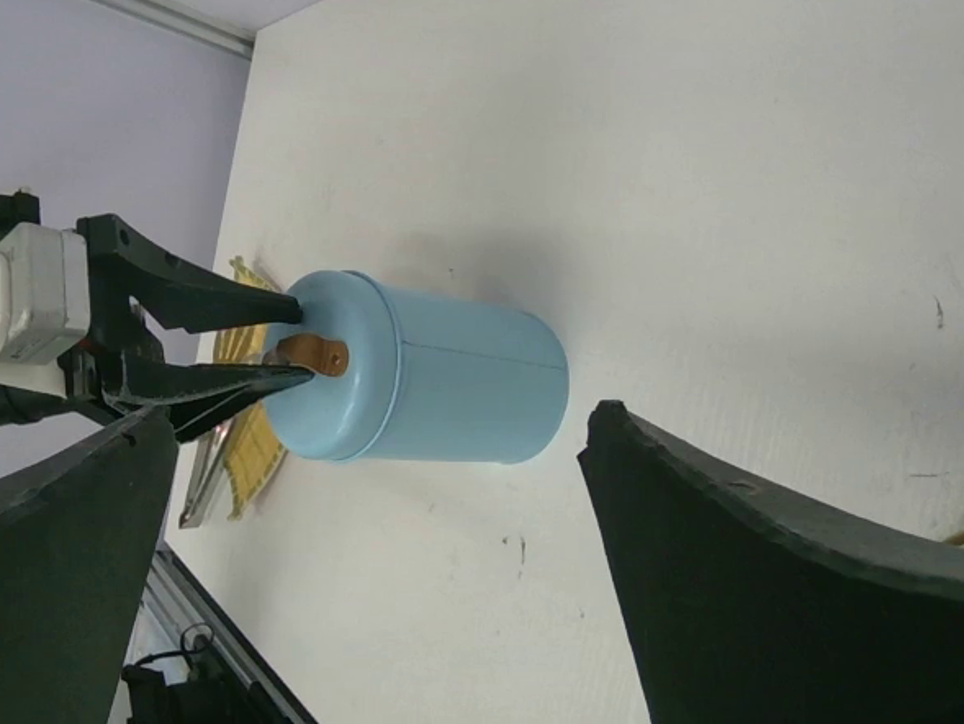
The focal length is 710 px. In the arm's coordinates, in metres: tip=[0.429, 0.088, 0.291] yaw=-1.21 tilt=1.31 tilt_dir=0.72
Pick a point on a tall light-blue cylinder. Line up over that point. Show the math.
Tall light-blue cylinder: at (447, 395)
Where the gripper would land: (878, 469)
Gap right in the image ≈ -0.164 m
Gap up in the image ≈ 0.046 m
Image right, in the arm's axes = (cos(yaw), sin(yaw)) = (cos(-1.21), sin(-1.21)) = (0.353, -0.936)
Image up, in the arm's axes = (-sin(yaw), cos(yaw)) = (0.936, 0.353)
Move = gap right * image right + gap up * image up = -0.164 * (0.353, -0.936) + 0.046 * (0.936, 0.353) = (-0.015, 0.170) m
New position = tip + move = (0.429, 0.088) + (-0.015, 0.170) = (0.414, 0.258) m
Distance to move = sqrt((-0.015)^2 + 0.170^2) = 0.171 m
Lined up to begin with (within 0.02 m)? 0.171 >= 0.02, so no
